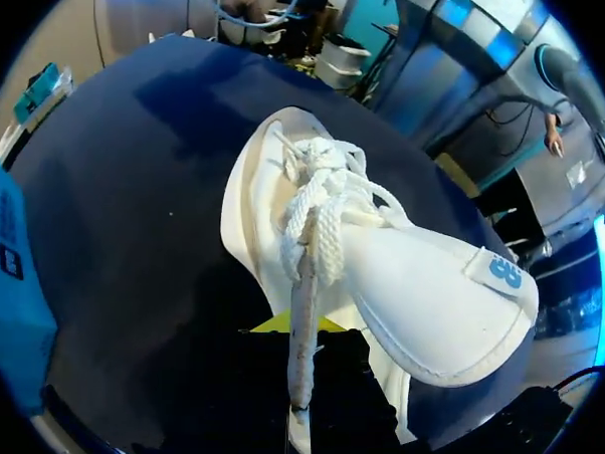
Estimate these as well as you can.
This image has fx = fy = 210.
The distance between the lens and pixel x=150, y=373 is 14.2 centimeters.
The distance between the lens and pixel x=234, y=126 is 28.3 centimeters.
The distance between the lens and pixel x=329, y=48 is 139.5 centimeters.
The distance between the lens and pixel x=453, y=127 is 55.3 centimeters.
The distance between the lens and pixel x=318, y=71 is 169.2 centimeters.
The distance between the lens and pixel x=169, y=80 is 30.4 centimeters.
